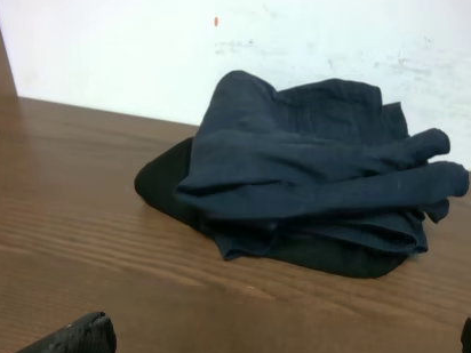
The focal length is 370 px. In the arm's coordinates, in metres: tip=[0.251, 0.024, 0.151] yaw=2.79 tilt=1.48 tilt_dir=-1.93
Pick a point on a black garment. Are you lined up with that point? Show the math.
Black garment: pixel (312, 169)
Where the gripper would land if lowered vertically: below the image
Gap right in the image ≈ 0.028 m
Gap up in the image ≈ 0.221 m
Image right, in the arm's axes = (cos(yaw), sin(yaw)) = (cos(2.79), sin(2.79)) = (-0.939, 0.344)
Image up, in the arm's axes = (-sin(yaw), cos(yaw)) = (-0.344, -0.939)
Move = gap right · image right + gap up · image up = 0.028 · (-0.939, 0.344) + 0.221 · (-0.344, -0.939) = (-0.102, -0.198) m
Target = tip + move = (0.251, 0.024) + (-0.102, -0.198) = (0.149, -0.174) m
Distance to move = √((-0.102)² + (-0.198)²) = 0.223 m
Lined up (within 0.02 m)? 0.223 ≥ 0.02, so no
